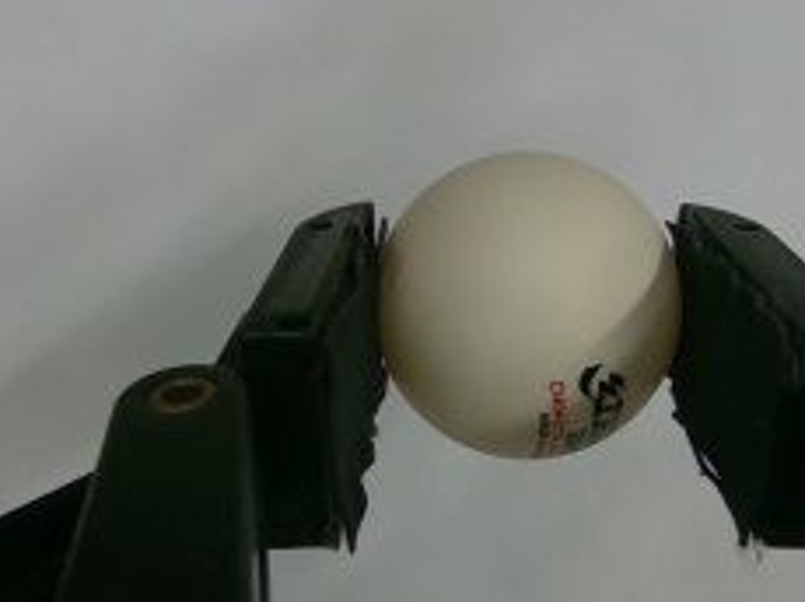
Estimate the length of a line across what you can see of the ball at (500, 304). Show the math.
Actual size ≈ 3.7 cm
Edge pixels: (383, 304), (680, 304)
Size in the image = 680 − 383 = 297 px
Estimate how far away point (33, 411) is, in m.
0.191
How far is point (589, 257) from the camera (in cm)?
8.8
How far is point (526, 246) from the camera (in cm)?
8.6
